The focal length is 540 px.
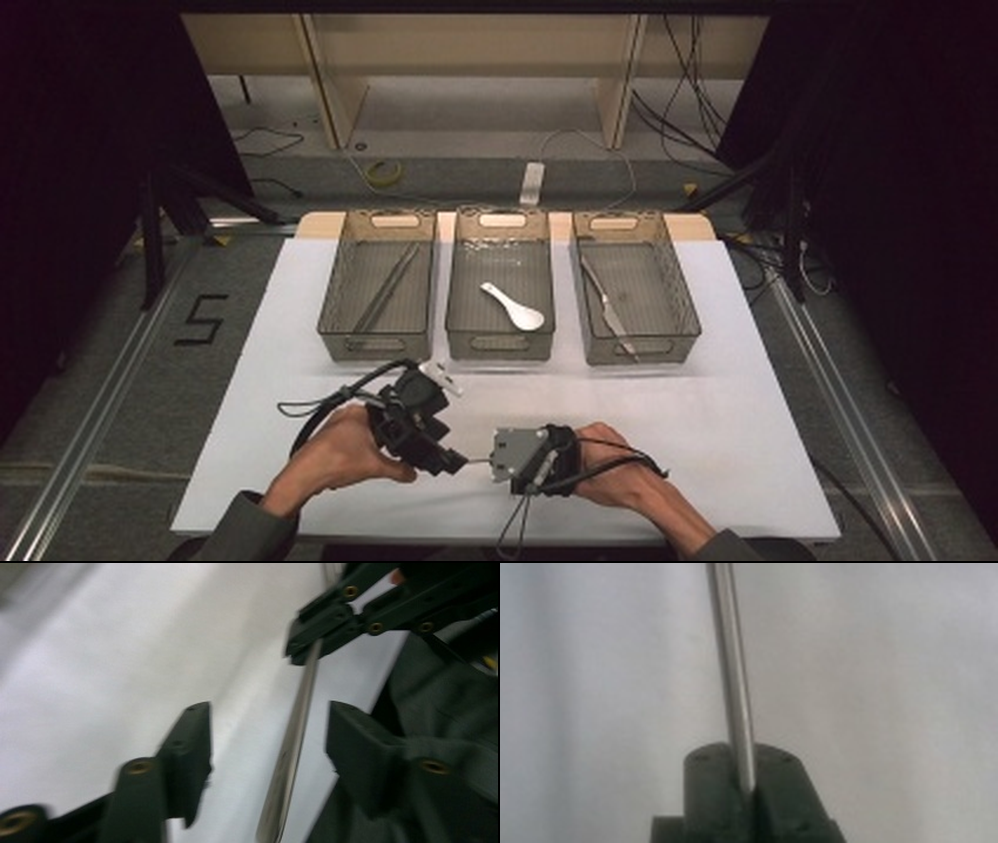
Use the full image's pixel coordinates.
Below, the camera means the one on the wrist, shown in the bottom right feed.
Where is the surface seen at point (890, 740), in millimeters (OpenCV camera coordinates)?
(44, 12, 175)

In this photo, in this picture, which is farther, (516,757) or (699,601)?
(699,601)

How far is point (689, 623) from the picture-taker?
0.159 metres

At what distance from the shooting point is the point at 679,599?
0.160 metres

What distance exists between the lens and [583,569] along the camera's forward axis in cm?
15.0

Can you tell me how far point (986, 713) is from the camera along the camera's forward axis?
198 millimetres

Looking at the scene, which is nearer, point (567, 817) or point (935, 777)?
point (567, 817)

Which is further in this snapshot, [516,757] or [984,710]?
[984,710]

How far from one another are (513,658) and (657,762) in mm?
45

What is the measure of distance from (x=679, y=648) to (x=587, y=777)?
46 millimetres

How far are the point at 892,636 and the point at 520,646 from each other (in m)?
0.121

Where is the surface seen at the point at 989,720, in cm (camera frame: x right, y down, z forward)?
(8.3, 0.7, 19.7)

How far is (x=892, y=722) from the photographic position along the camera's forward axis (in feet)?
0.585

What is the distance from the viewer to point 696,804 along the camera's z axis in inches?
3.12

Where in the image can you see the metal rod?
(726, 650)

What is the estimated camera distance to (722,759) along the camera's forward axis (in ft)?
0.306

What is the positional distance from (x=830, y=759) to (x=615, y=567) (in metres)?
0.084

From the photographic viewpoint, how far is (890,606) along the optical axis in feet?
0.643
